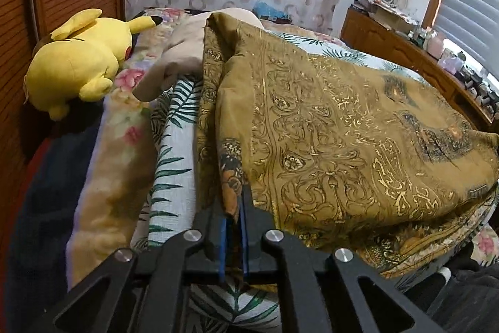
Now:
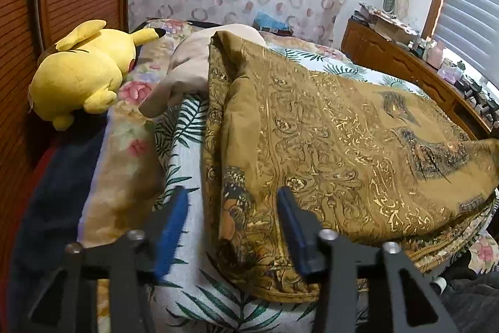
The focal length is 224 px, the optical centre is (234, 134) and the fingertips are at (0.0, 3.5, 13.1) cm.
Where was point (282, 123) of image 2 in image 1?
[281, 102]
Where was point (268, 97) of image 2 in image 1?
[265, 75]
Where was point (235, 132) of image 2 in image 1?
[228, 107]
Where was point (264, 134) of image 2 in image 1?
[260, 111]
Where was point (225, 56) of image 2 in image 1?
[220, 37]
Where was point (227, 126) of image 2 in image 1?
[220, 102]
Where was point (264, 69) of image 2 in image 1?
[260, 49]
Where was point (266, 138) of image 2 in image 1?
[262, 115]
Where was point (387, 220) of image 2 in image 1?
[393, 203]
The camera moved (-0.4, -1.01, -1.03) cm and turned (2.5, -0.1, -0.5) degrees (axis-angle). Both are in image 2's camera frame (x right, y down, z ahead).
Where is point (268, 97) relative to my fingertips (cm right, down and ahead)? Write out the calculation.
In image 1: (265, 75)
Lens distortion: too large to triangulate
Depth by eye ≈ 22.9 cm
Right of the camera = (x − centre x) × depth ÷ focal length = (268 − 234) × 22.9 ÷ 224 = 3.5 cm
Down from the camera = (y − centre y) × depth ÷ focal length = (97 − 134) × 22.9 ÷ 224 = -3.8 cm
Offset = (right, down, depth) − fingertips = (3.5, -3.8, 22.9) − (0.0, 3.5, 13.1) = (3.5, -7.3, 9.8) cm
Between the fingers? no
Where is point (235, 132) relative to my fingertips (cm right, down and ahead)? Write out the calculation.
In image 1: (228, 107)
Lens distortion: small
Corrected for the turn = (228, 107) rotated by (-2.5, 0.1, 0.5) degrees = (229, 117)
Shift in y = 117 − 132 = -15 px
Pixels from centre = 117 − 134 = -17 px
Depth = (focal length × move down − pixels from centre × move ahead) ÷ shift = (224 × (-1.01) − (-17) × (-1.03)) ÷ (-15) = (-226.24 − 17.51) ÷ (-15) = -243.75 ÷ (-15) = 16.2 cm
Right of the camera = (x − centre x) × depth ÷ focal length = (235 − 234) × 16.2 ÷ 224 = 0.1 cm
Down from the camera = (y − centre y) × depth ÷ focal length = (132 − 134) × 16.2 ÷ 224 = -0.1 cm
Offset = (right, down, depth) − fingertips = (0.1, -0.1, 16.2) − (0.0, 3.5, 13.1) = (0.1, -3.6, 3.1) cm
Between the fingers? no
